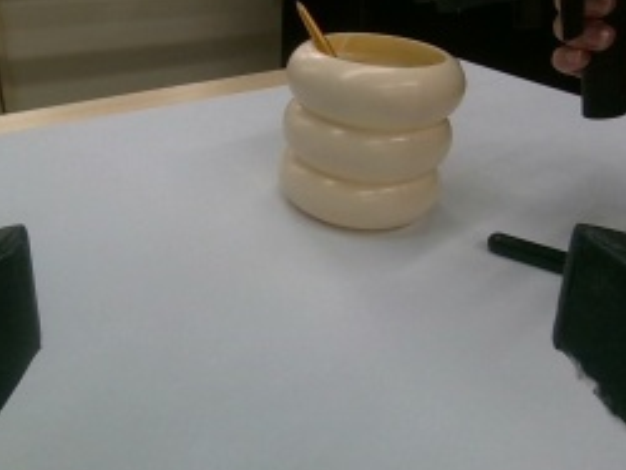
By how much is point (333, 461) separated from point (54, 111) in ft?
1.45

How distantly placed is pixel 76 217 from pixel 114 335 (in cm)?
10.7

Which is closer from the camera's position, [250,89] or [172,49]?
[250,89]

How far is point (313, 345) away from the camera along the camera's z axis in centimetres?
25.0

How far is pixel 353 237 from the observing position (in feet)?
1.09

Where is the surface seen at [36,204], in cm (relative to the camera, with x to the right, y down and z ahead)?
(-17.2, -1.8, 31.9)

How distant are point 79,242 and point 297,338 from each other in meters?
0.14

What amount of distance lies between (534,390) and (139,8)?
5.217 feet

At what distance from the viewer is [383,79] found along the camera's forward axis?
0.28m

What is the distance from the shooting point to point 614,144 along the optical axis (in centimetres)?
50.5

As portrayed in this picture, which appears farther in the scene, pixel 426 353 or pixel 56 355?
pixel 426 353

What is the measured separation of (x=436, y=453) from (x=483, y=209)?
0.668 ft

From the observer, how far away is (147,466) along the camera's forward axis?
189 mm

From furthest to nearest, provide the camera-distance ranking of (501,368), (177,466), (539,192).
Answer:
(539,192), (501,368), (177,466)

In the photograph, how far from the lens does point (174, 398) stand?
0.704 ft

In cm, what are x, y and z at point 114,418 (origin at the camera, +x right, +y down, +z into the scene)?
(-7.6, 7.0, 20.2)

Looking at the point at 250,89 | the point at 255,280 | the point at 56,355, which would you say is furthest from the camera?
the point at 250,89

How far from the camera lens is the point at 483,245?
1.118 feet

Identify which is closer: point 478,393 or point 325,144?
point 478,393

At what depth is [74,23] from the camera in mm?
1420

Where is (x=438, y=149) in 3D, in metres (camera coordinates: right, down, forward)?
(0.071, -0.049, 0.324)

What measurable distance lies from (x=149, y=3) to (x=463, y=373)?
158.9 cm

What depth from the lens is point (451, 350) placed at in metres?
0.26
